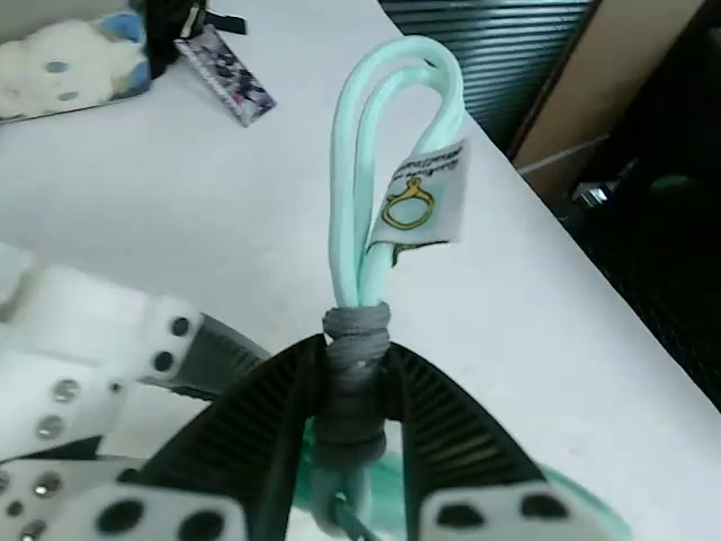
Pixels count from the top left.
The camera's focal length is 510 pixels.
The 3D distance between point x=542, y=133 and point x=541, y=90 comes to 12.3 cm.
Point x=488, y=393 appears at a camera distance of 40.9 cm.
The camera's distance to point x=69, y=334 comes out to 12.7 cm.
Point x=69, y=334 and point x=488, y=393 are 34.0 cm apart.
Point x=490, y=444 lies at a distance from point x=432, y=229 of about 5.0 cm.
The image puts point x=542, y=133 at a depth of 117.8 cm.
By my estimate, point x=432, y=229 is 12.0 cm from the camera.
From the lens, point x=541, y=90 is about 107.9 cm away.
